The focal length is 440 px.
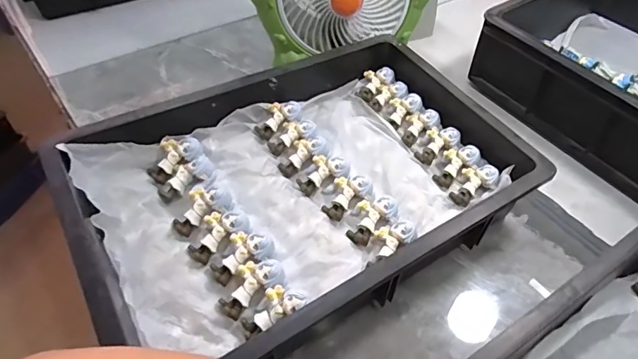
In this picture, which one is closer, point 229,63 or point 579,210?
point 579,210

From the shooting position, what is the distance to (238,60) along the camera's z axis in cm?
77.3

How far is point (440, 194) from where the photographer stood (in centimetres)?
50.7

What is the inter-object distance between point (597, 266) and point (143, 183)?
48.2cm

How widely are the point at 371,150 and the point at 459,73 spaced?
0.285 m

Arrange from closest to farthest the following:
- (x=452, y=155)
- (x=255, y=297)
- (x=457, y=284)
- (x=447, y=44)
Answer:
(x=255, y=297) < (x=457, y=284) < (x=452, y=155) < (x=447, y=44)

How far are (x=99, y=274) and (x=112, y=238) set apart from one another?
98 millimetres

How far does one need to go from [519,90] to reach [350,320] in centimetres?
41.9

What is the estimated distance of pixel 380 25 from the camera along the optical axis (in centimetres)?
64.0

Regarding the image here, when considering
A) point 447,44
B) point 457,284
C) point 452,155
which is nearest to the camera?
point 457,284

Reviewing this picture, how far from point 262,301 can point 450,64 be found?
0.519 m

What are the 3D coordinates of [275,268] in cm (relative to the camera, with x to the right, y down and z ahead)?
(-3.9, 8.2, 42.2)

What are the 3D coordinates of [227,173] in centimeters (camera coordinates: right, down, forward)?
(-10.3, -0.7, 52.6)

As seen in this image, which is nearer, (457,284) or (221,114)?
(457,284)

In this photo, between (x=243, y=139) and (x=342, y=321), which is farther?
(x=243, y=139)

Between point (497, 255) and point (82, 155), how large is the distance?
47.2cm

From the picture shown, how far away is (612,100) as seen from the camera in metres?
0.508

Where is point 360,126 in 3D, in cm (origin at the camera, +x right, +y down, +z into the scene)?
(5.7, -7.1, 58.1)

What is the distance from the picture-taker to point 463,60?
73.4 centimetres

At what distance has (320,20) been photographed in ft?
2.041

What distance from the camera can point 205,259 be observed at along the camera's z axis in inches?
17.99

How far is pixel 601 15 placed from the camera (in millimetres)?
792

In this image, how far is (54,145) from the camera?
48.9cm
